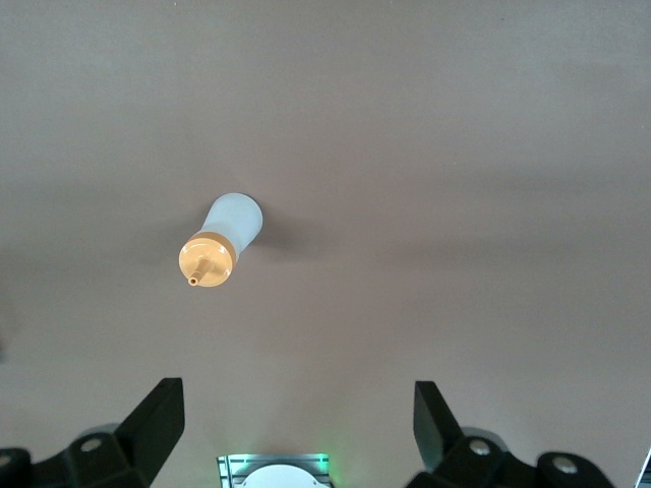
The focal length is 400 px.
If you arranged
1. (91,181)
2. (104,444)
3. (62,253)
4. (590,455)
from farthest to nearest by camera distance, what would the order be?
(590,455), (62,253), (91,181), (104,444)

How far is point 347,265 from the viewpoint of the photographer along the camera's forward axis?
0.56 metres

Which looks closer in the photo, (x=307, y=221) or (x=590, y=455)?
(x=307, y=221)

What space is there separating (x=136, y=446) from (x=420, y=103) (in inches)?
18.56

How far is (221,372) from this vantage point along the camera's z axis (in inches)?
24.60

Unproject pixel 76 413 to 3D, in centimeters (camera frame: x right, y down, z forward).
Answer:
(-41.9, 28.0, 65.0)

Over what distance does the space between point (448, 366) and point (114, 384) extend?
21.16 inches

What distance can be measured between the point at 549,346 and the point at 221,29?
0.65 metres

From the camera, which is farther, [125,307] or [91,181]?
[125,307]

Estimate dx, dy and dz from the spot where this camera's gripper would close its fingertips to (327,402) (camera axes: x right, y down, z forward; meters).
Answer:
(0.009, 0.199, 0.484)

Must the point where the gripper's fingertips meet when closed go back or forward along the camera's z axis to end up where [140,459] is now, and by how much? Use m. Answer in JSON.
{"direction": "back", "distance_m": 0.047}

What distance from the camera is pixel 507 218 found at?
1.769 feet

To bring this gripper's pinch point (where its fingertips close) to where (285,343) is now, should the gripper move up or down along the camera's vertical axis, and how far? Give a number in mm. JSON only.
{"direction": "down", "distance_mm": 90}

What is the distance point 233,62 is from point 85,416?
0.61 metres

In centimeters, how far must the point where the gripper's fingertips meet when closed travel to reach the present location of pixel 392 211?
39.8

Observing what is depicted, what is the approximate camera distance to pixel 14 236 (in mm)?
540

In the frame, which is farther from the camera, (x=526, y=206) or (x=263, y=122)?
(x=526, y=206)

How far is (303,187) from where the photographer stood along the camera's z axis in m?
0.52

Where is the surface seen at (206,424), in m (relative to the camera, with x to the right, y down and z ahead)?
(-0.205, 0.303, 0.663)

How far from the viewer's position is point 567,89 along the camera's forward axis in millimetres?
482

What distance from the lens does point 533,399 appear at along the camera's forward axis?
0.65m

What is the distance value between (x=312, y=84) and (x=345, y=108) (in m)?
0.05

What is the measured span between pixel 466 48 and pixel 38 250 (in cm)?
62.7

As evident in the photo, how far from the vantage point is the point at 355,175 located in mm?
516

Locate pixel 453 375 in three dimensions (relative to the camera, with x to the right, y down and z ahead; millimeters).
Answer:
(202, 210, 632)

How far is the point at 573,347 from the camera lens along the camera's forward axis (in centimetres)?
61.6

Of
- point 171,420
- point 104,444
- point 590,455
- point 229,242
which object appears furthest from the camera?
point 590,455
